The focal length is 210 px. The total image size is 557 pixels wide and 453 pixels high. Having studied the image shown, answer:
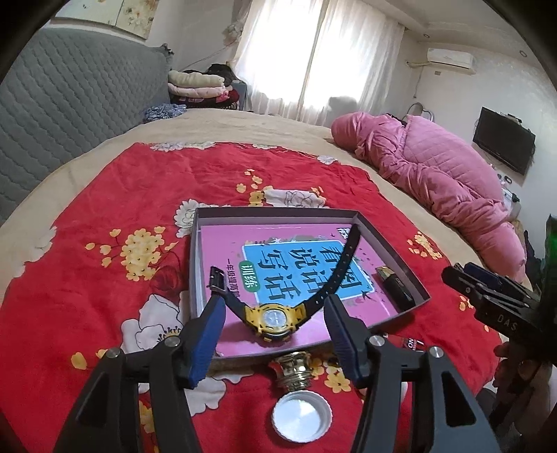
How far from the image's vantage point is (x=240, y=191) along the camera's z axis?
1.375 feet

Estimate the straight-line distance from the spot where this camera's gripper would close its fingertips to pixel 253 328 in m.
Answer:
0.079

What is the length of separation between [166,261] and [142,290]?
48 millimetres

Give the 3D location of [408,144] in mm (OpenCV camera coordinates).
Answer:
(643, -487, 816)

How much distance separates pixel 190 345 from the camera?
7.4cm

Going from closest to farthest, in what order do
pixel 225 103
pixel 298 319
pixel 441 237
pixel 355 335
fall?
1. pixel 355 335
2. pixel 298 319
3. pixel 441 237
4. pixel 225 103

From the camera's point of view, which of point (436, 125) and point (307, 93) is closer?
point (436, 125)

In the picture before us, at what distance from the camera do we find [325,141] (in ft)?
3.696

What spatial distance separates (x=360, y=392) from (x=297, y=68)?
2995mm

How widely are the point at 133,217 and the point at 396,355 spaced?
0.366 m

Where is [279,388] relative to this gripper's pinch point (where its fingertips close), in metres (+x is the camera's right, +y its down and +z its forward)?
(0.003, 0.099, 0.035)

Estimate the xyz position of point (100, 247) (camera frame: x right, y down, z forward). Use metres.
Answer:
(-0.243, 0.005, 0.222)

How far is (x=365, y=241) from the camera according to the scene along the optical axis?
14.72 inches

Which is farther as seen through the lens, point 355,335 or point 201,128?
point 201,128

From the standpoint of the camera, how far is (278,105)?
2.361 metres

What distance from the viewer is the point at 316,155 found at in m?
0.741

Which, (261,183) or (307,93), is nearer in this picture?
(261,183)

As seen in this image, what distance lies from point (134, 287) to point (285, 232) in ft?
0.788

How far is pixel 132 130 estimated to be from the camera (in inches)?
28.19

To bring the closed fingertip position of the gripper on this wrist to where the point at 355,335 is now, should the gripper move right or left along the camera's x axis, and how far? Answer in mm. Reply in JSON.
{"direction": "right", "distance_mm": 34}

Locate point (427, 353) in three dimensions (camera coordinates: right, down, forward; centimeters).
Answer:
(6.0, 4.3, 6.1)

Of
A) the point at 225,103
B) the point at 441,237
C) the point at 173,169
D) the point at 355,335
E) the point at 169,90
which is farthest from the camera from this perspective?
the point at 225,103

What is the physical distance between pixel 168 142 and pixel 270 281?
637mm

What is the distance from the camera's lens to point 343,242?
36.0cm

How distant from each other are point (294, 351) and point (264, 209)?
0.759ft

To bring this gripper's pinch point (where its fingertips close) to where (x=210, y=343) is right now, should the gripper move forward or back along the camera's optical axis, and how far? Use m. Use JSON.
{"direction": "back", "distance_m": 0.042}

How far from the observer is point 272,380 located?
17.1 centimetres
